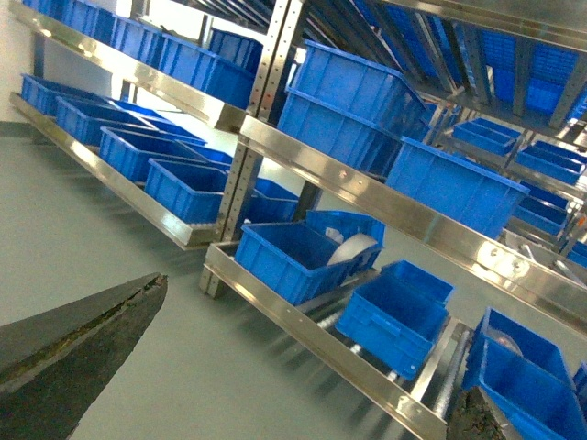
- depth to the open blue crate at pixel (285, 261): 1.350 metres
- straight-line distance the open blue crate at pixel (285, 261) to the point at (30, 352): 1.290 metres
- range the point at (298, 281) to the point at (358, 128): 0.583 metres
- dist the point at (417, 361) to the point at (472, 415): 1.126 metres
